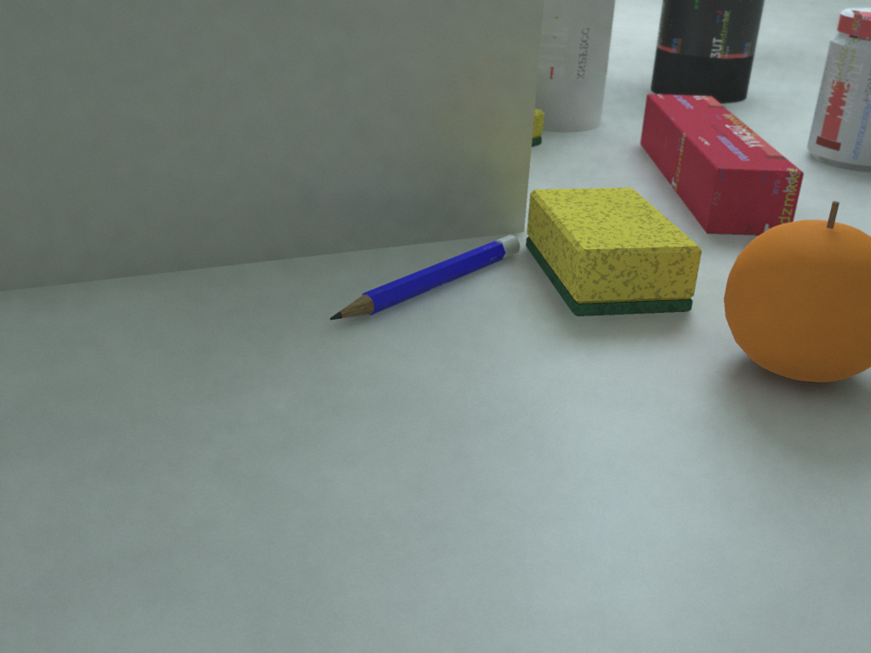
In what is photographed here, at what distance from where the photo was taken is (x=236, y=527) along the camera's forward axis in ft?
0.917

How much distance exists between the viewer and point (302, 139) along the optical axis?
0.446 meters

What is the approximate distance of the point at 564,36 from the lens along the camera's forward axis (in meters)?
0.688

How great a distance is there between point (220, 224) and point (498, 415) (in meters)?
0.185

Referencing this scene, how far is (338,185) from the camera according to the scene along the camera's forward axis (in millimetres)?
463

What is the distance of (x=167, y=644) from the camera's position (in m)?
0.237

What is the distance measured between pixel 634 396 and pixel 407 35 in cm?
20.8

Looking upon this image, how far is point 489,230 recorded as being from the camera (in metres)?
0.509

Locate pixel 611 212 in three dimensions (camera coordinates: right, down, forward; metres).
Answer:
(0.086, -0.056, 0.455)

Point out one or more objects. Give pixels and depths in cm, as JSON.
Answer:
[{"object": "pencil", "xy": [429, 278], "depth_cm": 43.5}]

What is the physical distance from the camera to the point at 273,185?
1.479 ft

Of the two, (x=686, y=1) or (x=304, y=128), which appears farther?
(x=686, y=1)

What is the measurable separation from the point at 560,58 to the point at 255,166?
334 mm

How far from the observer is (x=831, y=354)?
0.345m

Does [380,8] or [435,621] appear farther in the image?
[380,8]

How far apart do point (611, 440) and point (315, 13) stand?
0.237 metres

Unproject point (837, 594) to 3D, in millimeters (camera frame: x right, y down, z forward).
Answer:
(114, 76, 263)

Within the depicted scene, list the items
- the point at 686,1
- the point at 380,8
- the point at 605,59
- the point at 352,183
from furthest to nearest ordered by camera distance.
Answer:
the point at 686,1 > the point at 605,59 > the point at 352,183 > the point at 380,8
